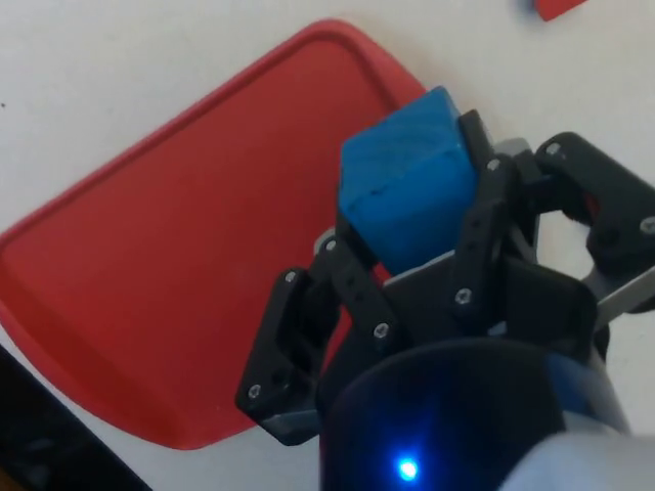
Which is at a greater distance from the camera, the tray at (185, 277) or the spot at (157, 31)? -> the tray at (185, 277)
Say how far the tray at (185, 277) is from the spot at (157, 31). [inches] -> 7.3 inches
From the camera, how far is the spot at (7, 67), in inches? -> 15.9 inches
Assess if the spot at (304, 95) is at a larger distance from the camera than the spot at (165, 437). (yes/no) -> no
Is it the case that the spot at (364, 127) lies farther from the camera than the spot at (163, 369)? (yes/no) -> no
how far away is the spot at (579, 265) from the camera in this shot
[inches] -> 17.7 inches
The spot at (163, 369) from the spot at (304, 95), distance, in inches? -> 11.0 inches
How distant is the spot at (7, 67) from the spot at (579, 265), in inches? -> 16.1 inches
